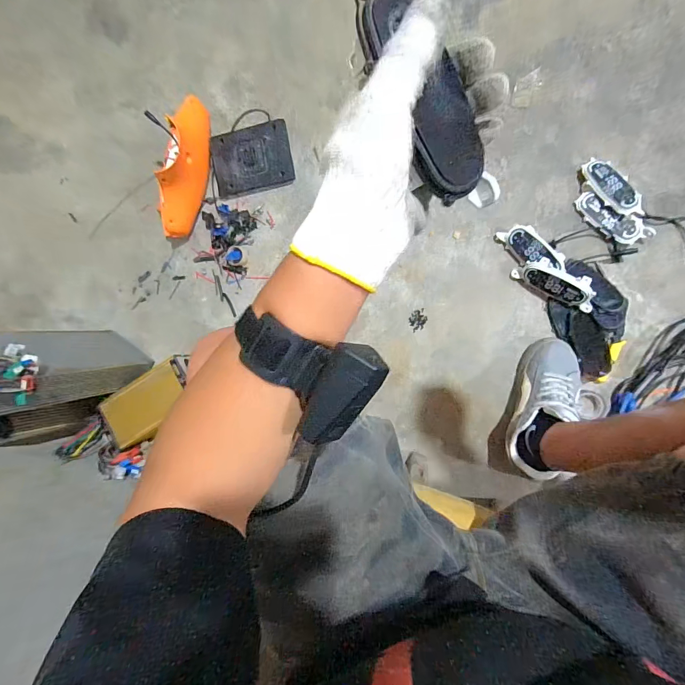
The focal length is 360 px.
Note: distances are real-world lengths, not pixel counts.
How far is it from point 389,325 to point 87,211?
775 millimetres

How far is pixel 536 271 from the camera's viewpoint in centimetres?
68.3

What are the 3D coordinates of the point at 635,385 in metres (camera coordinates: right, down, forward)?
(0.546, 0.080, 0.666)

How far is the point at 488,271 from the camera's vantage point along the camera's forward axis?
72.5 centimetres

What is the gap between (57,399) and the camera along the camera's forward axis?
2.081 feet

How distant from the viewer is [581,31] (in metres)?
0.697

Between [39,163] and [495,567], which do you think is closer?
[495,567]

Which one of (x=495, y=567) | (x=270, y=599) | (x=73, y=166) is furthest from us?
(x=73, y=166)

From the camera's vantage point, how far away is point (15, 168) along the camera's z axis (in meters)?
0.918

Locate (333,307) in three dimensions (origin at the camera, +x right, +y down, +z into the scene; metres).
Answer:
(-0.006, -0.023, 0.233)

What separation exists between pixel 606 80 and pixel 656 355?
53.9 centimetres

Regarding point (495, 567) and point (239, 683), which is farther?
point (495, 567)

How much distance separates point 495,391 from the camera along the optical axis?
716 millimetres

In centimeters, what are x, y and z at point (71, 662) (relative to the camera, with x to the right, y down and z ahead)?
(-13.2, 15.7, 17.5)

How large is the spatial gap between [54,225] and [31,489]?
58.5cm

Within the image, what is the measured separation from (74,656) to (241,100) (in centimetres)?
96.1

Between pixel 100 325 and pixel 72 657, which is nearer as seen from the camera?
pixel 72 657

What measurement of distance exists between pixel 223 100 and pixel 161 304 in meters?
0.487

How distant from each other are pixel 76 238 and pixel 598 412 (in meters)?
1.199

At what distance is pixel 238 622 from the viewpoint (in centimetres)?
25.1

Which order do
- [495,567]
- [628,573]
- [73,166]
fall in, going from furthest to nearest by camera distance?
[73,166] → [495,567] → [628,573]

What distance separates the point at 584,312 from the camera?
677mm

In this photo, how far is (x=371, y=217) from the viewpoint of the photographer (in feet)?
0.702
